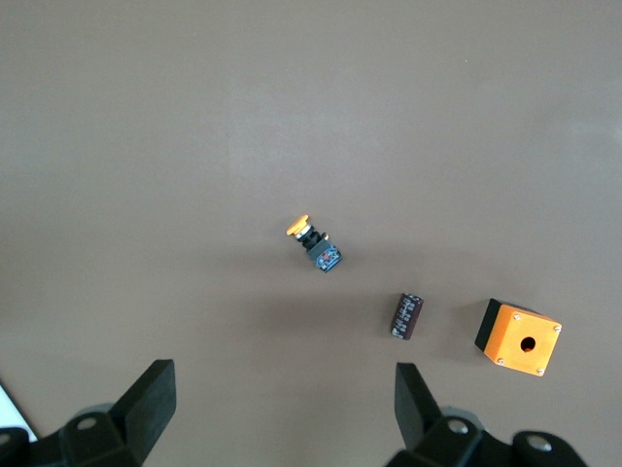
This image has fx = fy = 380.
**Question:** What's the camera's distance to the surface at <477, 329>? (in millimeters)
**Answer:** Around 562 millimeters

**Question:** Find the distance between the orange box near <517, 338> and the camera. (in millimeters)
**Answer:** Around 499 millimeters

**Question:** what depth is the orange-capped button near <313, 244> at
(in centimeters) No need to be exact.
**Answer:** Around 52 centimeters

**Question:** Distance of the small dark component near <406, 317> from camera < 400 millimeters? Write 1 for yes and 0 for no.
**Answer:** 0

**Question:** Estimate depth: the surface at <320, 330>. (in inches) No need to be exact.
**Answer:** Around 22 inches

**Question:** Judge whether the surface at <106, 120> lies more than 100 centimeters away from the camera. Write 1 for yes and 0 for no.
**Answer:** 0

